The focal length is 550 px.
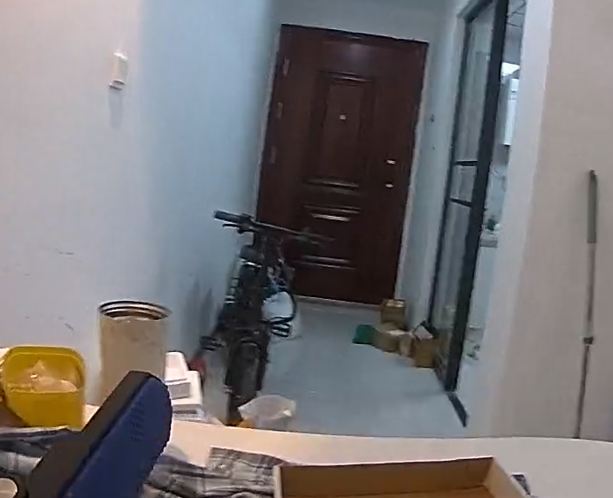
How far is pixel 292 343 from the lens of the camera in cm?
333.4

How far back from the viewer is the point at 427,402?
2.623m

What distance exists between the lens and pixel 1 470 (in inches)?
14.93

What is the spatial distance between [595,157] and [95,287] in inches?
62.08

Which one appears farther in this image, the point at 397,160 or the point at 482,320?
the point at 397,160

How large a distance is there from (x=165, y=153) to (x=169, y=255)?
439 millimetres

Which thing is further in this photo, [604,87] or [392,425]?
[392,425]

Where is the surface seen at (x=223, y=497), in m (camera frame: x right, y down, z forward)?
(-0.089, 0.243, 0.493)

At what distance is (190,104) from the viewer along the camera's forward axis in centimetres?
214.3

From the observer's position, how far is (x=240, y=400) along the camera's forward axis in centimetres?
203.4

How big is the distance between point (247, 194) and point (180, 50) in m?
2.062

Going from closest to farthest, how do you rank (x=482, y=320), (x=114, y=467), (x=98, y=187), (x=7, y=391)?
(x=114, y=467)
(x=7, y=391)
(x=98, y=187)
(x=482, y=320)

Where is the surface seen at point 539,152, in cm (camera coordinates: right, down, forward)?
(72.0, -30.0, 156.5)

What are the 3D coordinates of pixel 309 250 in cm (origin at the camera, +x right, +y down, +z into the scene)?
(2.1, 1.5, 437.7)

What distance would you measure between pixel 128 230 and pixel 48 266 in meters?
0.531

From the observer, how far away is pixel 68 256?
1.271 m

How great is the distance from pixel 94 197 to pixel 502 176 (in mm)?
1942

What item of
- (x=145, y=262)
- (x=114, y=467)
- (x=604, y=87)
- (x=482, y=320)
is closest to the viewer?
(x=114, y=467)

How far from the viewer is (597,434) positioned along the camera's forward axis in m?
1.653

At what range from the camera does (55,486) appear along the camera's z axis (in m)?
0.077

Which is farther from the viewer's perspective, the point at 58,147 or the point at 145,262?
the point at 145,262

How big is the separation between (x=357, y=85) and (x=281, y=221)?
4.088 feet

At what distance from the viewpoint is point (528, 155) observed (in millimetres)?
1645
